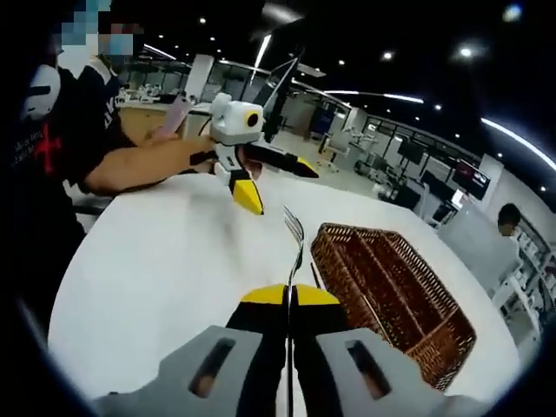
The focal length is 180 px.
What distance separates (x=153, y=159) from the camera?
0.272m

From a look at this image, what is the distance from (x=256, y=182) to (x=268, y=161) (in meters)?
0.198

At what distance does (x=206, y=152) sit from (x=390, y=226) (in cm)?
58.7

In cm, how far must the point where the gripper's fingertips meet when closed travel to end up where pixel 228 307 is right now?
11.8

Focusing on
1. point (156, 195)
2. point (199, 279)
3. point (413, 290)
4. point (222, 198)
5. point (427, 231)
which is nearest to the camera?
point (199, 279)

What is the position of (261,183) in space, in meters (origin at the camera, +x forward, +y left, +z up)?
(0.500, 0.074, 0.050)

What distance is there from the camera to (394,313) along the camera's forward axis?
0.204 m

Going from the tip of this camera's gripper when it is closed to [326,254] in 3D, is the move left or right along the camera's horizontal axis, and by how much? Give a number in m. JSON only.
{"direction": "right", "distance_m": 0.048}

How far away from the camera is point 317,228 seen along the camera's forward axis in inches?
15.62

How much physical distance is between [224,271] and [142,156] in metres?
0.268

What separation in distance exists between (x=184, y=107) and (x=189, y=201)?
27.6 centimetres

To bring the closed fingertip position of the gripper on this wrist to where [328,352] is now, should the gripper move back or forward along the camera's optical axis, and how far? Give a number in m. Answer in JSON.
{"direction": "back", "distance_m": 0.081}

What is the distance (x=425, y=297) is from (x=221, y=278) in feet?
1.114

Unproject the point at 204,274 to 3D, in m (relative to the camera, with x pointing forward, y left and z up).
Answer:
(0.208, 0.108, -0.094)

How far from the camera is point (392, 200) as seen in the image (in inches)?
145.50

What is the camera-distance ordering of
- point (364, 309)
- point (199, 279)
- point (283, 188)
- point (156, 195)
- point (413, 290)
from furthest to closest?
point (283, 188), point (156, 195), point (413, 290), point (199, 279), point (364, 309)

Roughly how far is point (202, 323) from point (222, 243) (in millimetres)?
134

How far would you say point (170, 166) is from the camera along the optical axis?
292mm

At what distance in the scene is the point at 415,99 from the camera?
3089 mm

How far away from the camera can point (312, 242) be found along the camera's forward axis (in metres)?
0.347

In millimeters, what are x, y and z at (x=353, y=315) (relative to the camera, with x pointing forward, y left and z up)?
(187, -82, -143)

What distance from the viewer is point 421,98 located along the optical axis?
2.904 m

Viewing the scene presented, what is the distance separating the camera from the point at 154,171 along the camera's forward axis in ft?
0.917

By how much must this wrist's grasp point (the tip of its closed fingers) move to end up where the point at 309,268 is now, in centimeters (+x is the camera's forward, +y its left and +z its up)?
(15.7, -2.4, -5.3)

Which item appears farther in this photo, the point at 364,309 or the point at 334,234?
the point at 334,234

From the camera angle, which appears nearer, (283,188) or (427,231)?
(283,188)

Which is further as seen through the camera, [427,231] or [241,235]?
[427,231]
